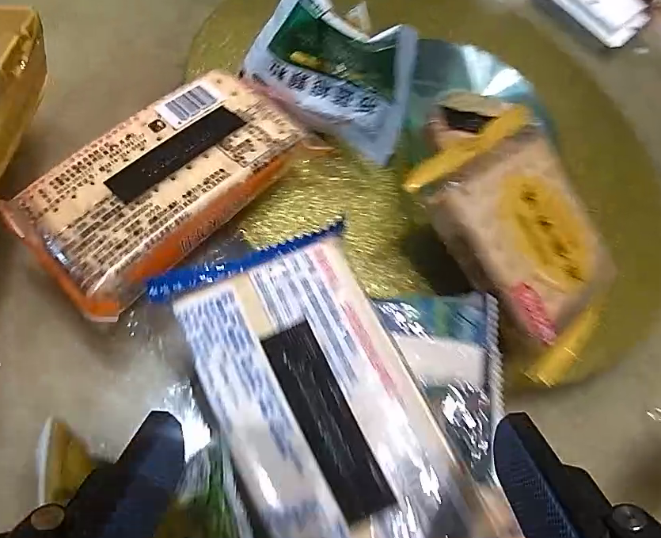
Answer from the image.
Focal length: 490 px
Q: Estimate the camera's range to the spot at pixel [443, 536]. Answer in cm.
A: 11.0cm
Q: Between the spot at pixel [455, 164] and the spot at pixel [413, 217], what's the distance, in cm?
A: 4.3cm
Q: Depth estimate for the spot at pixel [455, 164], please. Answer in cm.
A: 18.1cm
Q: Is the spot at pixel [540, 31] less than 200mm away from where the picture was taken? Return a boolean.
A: false
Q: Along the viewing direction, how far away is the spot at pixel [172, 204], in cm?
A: 15.7cm
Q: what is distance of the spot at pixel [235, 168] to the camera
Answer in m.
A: 0.170m
